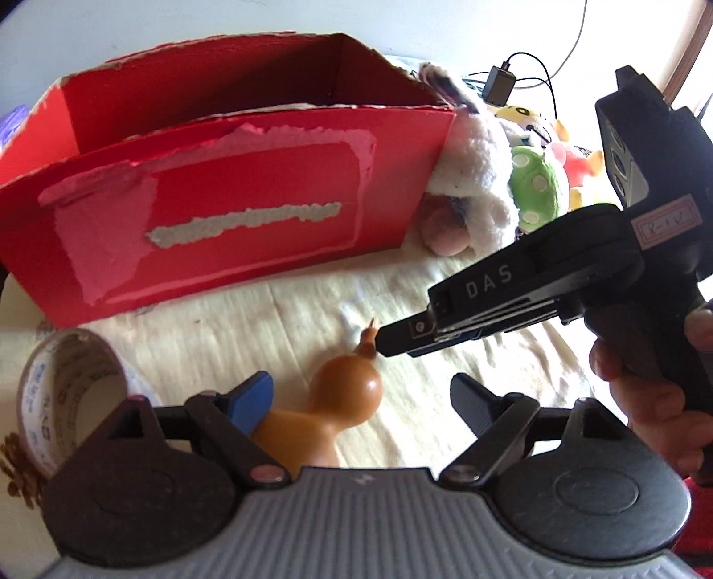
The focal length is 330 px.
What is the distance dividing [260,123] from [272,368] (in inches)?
5.67

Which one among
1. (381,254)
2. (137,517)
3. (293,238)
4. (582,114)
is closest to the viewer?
(137,517)

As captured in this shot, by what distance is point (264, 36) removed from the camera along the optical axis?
0.754 feet

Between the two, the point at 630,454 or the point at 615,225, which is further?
the point at 615,225

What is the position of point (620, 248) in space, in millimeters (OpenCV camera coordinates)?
(85, -16, 87)

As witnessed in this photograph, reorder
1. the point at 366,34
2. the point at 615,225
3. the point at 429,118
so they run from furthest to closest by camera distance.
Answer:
the point at 366,34 → the point at 429,118 → the point at 615,225

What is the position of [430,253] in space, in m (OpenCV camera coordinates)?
(0.055, -0.038, 0.285)

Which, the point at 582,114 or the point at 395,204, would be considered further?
the point at 582,114

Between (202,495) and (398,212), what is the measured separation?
0.225 m

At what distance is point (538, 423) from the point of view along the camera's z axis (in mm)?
82

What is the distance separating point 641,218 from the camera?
87mm

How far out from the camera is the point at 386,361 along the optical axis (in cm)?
22.2

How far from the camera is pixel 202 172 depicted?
0.143 meters

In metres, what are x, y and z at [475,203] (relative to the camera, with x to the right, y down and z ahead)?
(0.081, -0.069, 0.232)

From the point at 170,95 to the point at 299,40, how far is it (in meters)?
0.137

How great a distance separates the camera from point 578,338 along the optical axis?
266 mm

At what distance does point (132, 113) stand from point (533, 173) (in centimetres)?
37.4

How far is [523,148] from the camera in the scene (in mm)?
246

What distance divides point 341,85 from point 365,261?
0.196 m

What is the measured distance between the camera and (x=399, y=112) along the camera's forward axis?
165mm

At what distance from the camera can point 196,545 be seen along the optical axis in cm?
3.7

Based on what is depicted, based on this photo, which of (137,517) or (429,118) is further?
(429,118)

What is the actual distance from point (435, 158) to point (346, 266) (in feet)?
0.349
